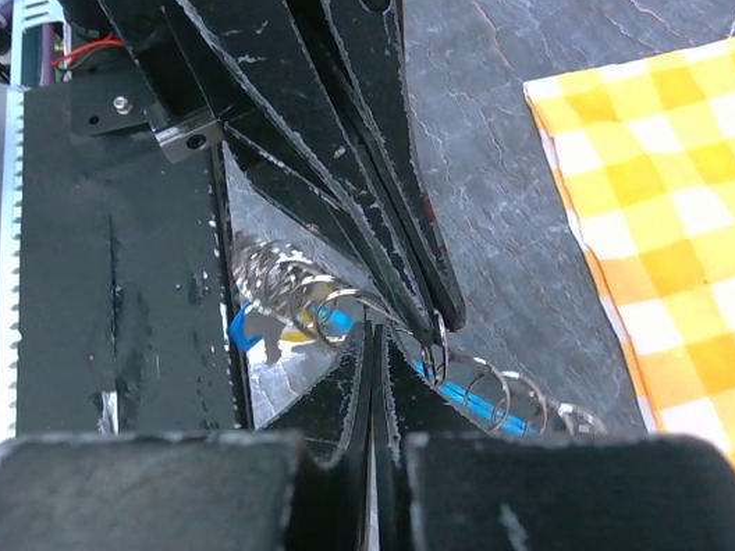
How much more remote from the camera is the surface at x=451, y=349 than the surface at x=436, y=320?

My estimate is 0.139 m.

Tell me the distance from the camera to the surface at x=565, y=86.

I'd estimate 0.308 m.

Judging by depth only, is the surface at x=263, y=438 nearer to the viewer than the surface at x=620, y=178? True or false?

True.

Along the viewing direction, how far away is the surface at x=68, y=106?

It's about 0.344 m away.

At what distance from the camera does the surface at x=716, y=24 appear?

Roughly 0.322 m.

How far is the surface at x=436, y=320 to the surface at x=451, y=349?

About 0.143 m apart.

